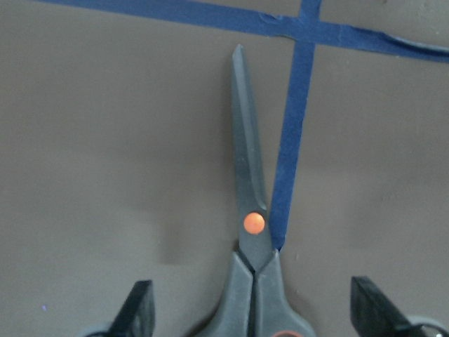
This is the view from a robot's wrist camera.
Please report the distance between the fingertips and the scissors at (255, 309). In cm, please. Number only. 1.1
